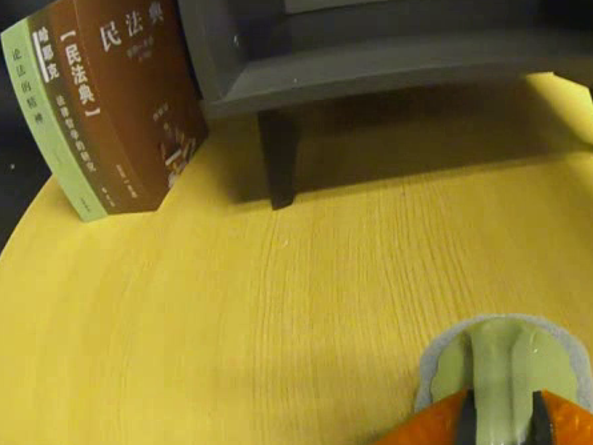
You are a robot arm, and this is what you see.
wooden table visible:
yes
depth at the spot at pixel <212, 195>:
47.1 cm
